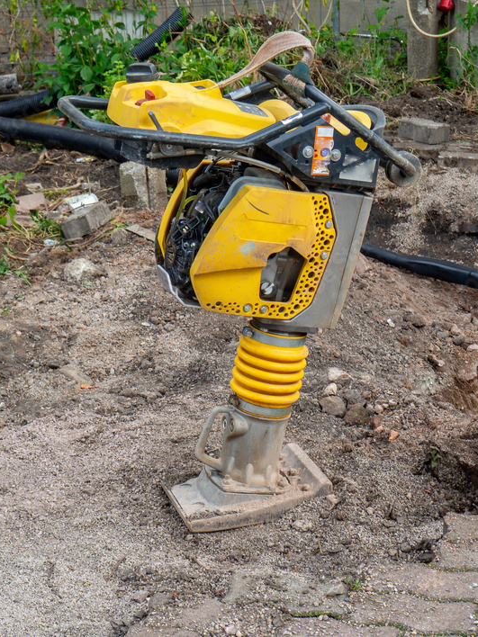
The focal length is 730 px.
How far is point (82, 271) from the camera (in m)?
3.912
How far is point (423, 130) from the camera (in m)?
5.031
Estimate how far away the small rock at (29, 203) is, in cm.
478.9
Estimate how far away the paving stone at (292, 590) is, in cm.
197.8
